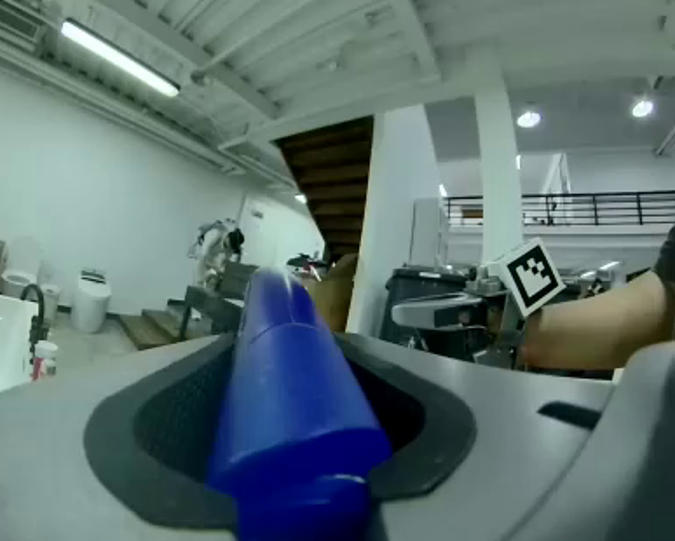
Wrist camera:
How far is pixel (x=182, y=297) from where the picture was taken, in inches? 137.6 in
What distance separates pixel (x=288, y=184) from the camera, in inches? 163.9 in
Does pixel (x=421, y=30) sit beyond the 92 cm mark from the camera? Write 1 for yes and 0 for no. 1
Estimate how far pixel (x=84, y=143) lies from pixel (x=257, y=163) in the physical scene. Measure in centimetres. 238.1 cm
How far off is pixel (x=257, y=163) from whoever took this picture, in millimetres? 3491 mm
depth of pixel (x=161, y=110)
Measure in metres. 2.527 m
